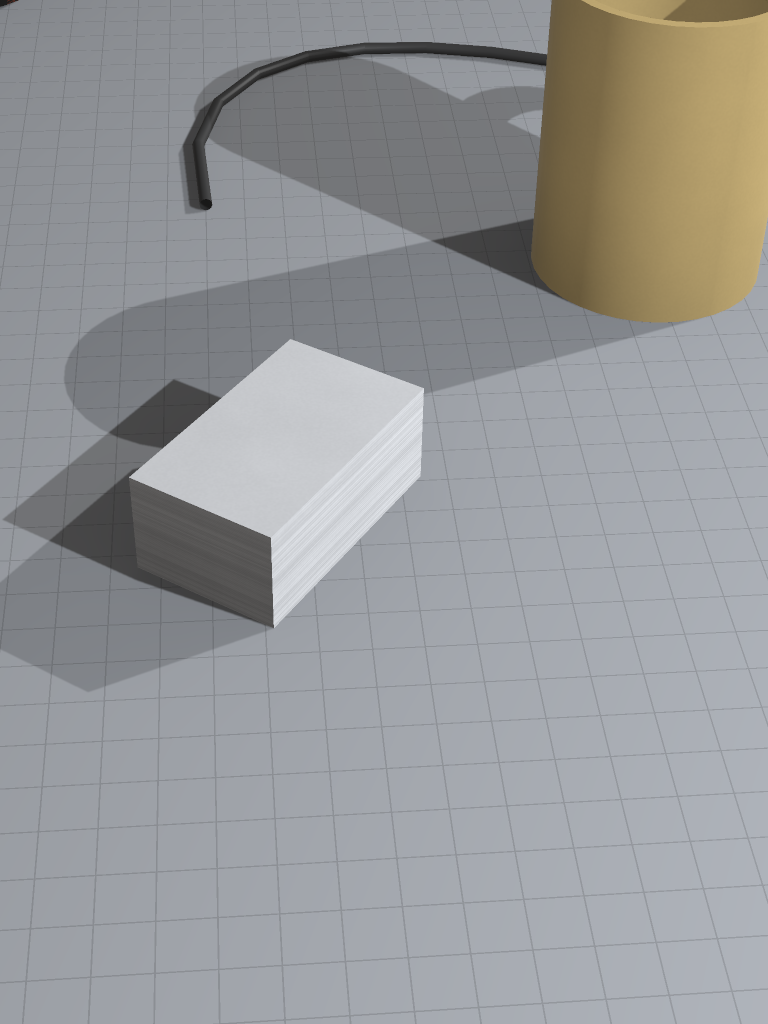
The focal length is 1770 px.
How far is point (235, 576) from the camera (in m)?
0.402
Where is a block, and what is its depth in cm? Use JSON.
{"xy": [277, 480], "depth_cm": 40.3}
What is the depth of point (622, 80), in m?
0.461
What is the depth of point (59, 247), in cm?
53.0
